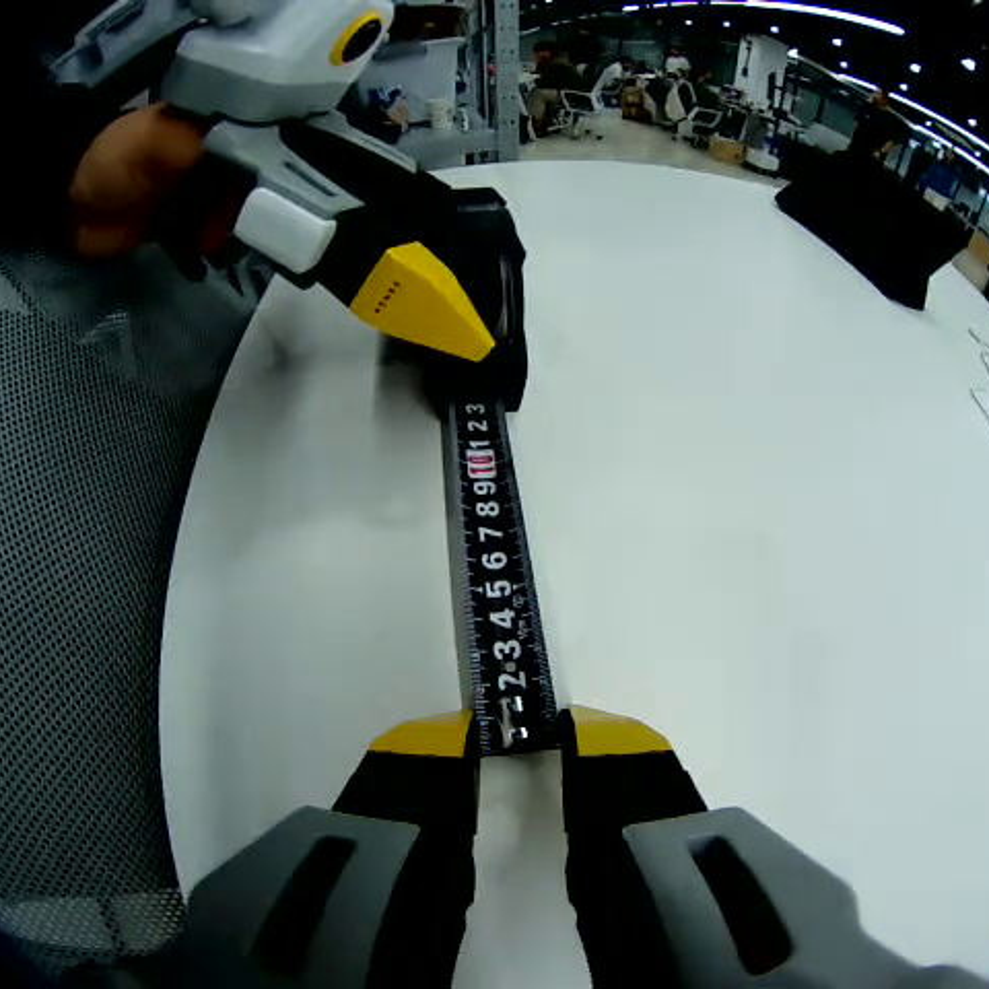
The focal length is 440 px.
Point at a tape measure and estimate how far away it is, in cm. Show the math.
Location: (497, 617)
Endpoints: (455, 583), (530, 570)
Size in pixels = √((530 - 455)² + (583 - 570)²) = 76 px
Actual size ≈ 2.4 cm
Distance = focal length × actual size / size in pixels = 440 × 2.4 / 76 = 13.9 cm
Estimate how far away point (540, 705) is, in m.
0.115
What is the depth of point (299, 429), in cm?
19.0
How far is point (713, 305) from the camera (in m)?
0.236
